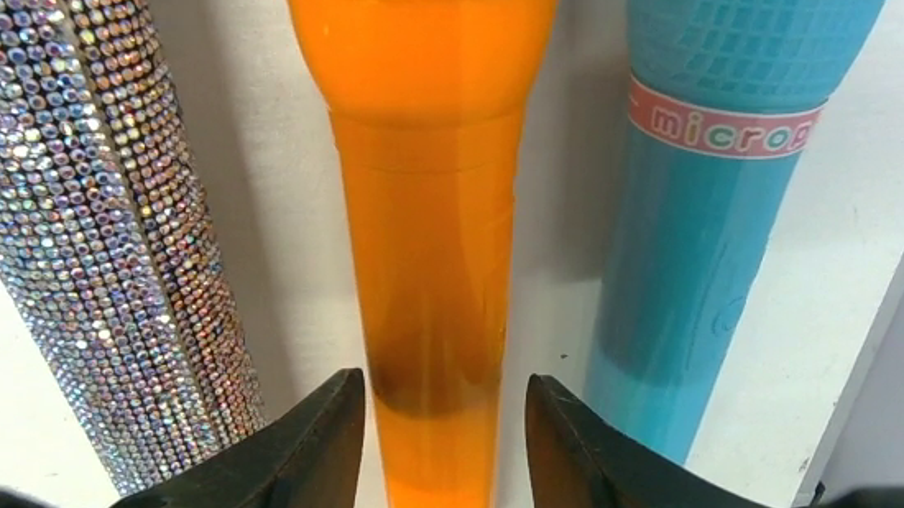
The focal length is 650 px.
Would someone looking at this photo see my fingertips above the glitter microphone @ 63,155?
No.

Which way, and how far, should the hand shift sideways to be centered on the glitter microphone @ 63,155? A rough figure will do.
Left by 6 centimeters.

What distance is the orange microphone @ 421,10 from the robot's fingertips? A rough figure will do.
8 centimeters.

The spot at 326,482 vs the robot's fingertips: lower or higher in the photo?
Lower.

